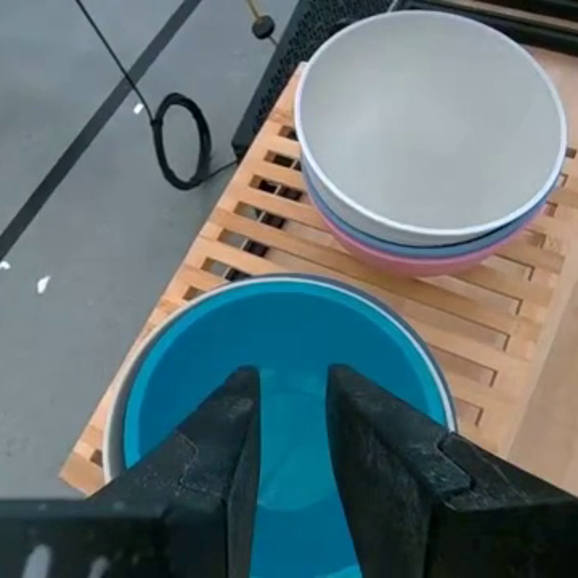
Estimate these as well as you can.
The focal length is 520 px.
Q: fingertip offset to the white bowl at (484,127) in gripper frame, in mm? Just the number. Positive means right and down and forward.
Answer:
[+126, -43, +228]
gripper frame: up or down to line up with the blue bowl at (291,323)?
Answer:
down
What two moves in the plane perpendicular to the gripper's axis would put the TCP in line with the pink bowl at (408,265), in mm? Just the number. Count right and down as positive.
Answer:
[+79, +32]
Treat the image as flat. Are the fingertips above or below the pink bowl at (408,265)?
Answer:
below
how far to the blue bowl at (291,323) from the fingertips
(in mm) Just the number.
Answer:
189
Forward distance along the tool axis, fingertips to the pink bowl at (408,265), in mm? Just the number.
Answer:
194
